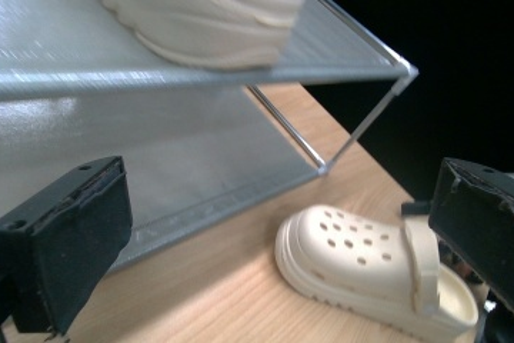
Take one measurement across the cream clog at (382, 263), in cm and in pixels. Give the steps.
Actual span ≈ 24.1 cm
Edge pixels: (282, 226), (473, 298)
Apparent span = √((473 − 282)² + (298 − 226)²) = 204 px
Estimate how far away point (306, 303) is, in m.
0.331
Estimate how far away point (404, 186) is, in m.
0.661
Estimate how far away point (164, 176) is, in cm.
34.9
